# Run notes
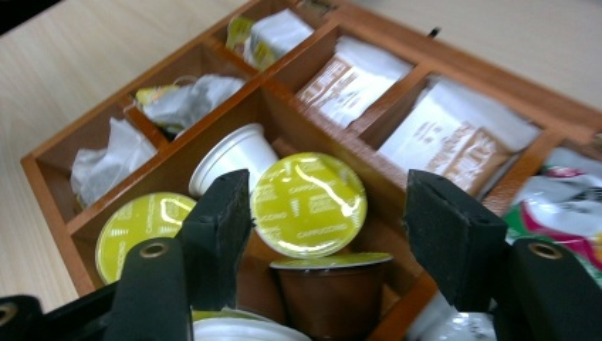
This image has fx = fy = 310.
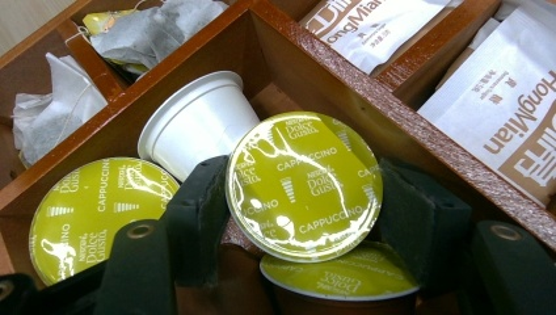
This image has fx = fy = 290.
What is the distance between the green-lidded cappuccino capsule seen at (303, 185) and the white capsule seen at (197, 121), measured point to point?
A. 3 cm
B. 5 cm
B
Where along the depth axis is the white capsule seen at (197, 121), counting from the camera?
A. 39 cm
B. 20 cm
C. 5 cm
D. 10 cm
D
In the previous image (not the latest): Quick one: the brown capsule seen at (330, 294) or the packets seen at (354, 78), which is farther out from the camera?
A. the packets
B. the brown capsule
A
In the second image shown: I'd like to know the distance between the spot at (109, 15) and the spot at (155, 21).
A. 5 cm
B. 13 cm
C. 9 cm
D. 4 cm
D
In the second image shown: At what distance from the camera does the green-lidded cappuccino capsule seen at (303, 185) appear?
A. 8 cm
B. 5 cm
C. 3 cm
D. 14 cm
A
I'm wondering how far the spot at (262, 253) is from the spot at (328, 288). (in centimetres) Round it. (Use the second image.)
3 cm
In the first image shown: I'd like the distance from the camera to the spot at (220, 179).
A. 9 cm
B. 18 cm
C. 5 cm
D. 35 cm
A
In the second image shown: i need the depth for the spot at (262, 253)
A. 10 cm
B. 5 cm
A
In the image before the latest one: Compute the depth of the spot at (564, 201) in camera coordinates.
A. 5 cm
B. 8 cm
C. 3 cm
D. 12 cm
D
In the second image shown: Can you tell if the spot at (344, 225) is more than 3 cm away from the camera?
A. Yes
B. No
A
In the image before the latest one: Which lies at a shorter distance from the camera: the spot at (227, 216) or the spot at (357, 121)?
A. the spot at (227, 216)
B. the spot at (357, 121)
A
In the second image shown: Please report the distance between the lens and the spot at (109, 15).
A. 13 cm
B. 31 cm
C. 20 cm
A
